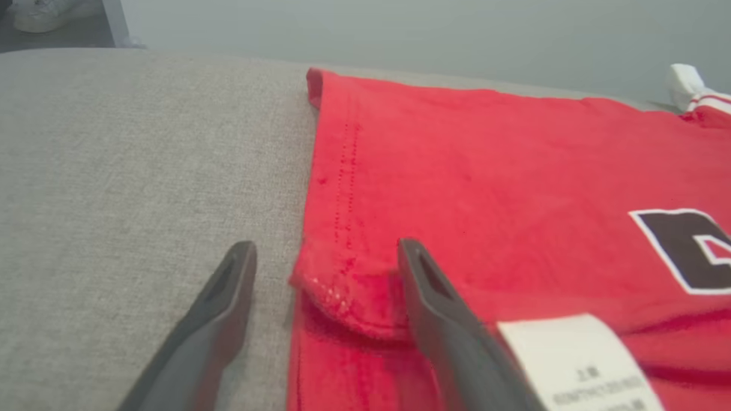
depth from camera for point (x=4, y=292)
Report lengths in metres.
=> 0.106 metres
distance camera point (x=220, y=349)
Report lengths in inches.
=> 3.0 inches
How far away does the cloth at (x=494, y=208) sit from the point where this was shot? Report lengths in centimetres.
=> 15.8 centimetres
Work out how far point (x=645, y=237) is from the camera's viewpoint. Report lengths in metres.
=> 0.157 metres
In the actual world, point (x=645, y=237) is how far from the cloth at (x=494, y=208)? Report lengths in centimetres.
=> 6.1 centimetres
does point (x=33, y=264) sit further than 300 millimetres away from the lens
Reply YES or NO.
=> NO
